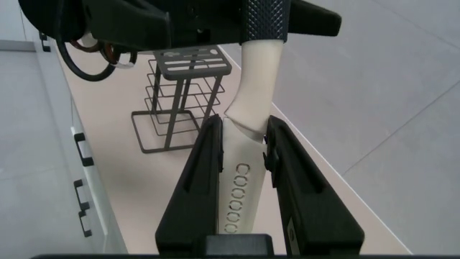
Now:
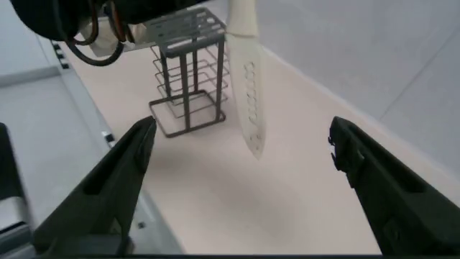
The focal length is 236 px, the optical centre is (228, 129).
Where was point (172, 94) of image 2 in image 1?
[157, 108]
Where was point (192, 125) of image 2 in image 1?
[171, 145]
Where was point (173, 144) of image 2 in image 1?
[148, 161]
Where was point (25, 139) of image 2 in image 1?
out of view
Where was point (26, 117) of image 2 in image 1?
out of view
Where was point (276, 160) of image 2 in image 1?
hidden
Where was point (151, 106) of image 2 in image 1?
[133, 116]
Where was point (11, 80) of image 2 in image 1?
out of view
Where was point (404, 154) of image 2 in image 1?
[361, 210]
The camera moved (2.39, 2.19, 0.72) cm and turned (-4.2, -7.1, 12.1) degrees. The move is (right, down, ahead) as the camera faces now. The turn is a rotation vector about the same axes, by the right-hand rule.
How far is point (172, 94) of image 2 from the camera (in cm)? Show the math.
Same point in image 1: (157, 108)
Lens distortion: small
With the camera's turn undone = (157, 108) rotated by (4.2, 7.1, -12.1) degrees = (183, 103)
Shift in x = 183 - 172 = 11 px
Pixels from centre = 183 - 228 = -45 px
Depth = (focal length * move right - pixels from centre * move ahead) / shift = (236 * 2.39 - (-45) * 0.72) / 11 = (564.04 - (-32.4)) / 11 = 596.44 / 11 = 54.2 cm
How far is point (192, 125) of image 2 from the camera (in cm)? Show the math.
Same point in image 1: (171, 145)
Lens distortion: small
With the camera's turn undone = (171, 145) rotated by (4.2, 7.1, -12.1) degrees = (204, 136)
Shift in x = 204 - 192 = 12 px
Pixels from centre = 204 - 228 = -24 px
Depth = (focal length * move right - pixels from centre * move ahead) / shift = (236 * 2.39 - (-24) * 0.72) / 12 = (564.04 - (-17.28)) / 12 = 581.32 / 12 = 48.4 cm
